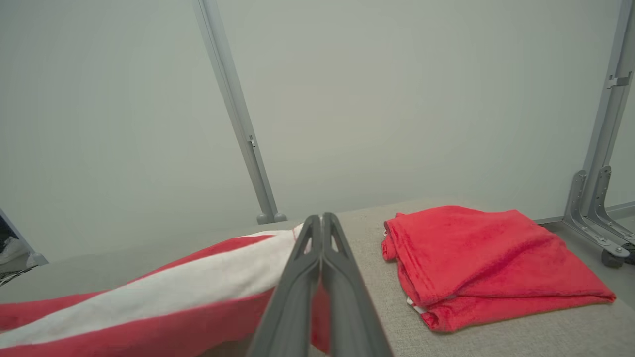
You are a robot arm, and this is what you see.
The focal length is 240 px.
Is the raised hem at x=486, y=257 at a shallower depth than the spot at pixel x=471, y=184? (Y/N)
Y
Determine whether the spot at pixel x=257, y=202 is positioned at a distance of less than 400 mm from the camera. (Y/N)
N
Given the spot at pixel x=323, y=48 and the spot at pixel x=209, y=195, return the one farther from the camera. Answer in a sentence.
The spot at pixel x=209, y=195 is the more distant one.
